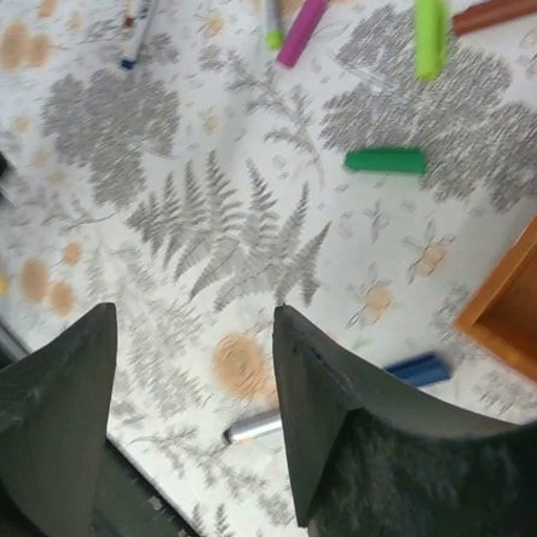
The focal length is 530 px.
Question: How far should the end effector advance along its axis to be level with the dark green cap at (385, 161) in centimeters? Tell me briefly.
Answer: Around 12.9 centimeters to go.

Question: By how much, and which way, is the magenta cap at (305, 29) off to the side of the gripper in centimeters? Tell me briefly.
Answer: 6.3 centimeters right, more or less.

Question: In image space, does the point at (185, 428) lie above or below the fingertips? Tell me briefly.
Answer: The point at (185, 428) appears below the fingertips in the photo.

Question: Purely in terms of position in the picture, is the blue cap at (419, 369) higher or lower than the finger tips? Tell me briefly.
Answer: The blue cap at (419, 369) is lower in the picture.

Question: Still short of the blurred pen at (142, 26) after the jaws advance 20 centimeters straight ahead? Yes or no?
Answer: Yes

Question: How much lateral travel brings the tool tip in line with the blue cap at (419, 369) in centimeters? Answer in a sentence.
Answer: It's 11.1 centimeters right.

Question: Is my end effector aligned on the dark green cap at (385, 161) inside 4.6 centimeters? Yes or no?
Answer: No

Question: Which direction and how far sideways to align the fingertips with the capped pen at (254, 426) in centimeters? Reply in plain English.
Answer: 3.5 centimeters right to line up with the capped pen at (254, 426).

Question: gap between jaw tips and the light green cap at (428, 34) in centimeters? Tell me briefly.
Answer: About 20.6 centimeters.

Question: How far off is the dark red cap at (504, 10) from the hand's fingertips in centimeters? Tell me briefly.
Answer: 21.6 centimeters from the fingertips.

